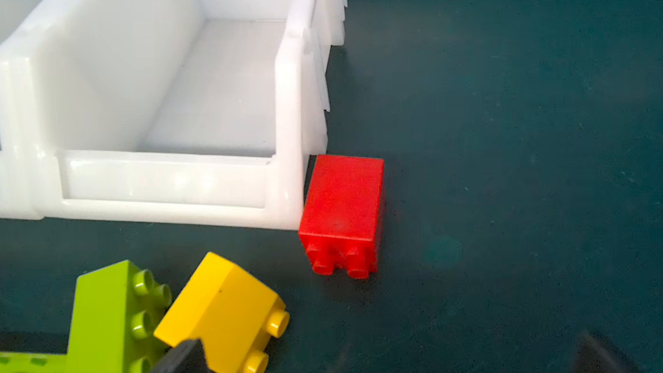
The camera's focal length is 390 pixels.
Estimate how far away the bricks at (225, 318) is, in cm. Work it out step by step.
Physical span ~ 3.9 cm
Edge pixels: (181, 292), (267, 343)
Span in pixels = sqrt((267 - 181)**2 + (343 - 292)**2) = 100 px
Distance = focal length * physical span / span in pixels = 390 * 3.9 / 100 = 15.2 cm
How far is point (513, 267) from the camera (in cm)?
18.3
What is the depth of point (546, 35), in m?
0.286
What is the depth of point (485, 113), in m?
0.241
